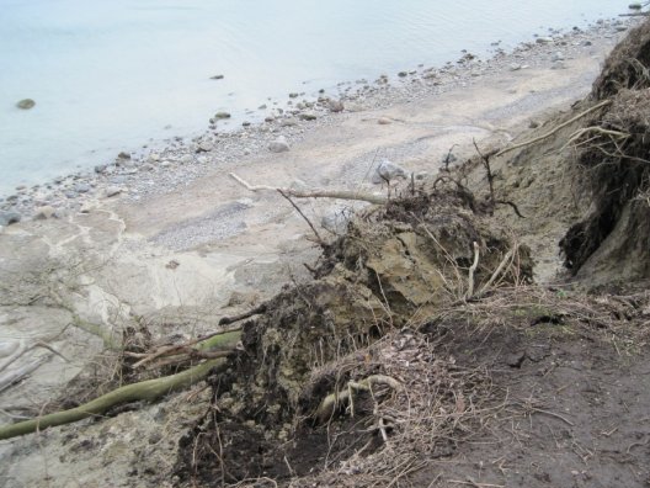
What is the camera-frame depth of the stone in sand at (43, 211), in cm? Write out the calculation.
Edge pixels: (34, 213), (54, 212)
Actual size across the line of sight ≈ 30.7 cm
Size in the image = √((54 - 34)² + (213 - 212)²) = 20 px
Focal length ≈ 710 px
Distance = focal length × actual size / size in the image = 710 × 30.7 / 20 = 1089.8 cm
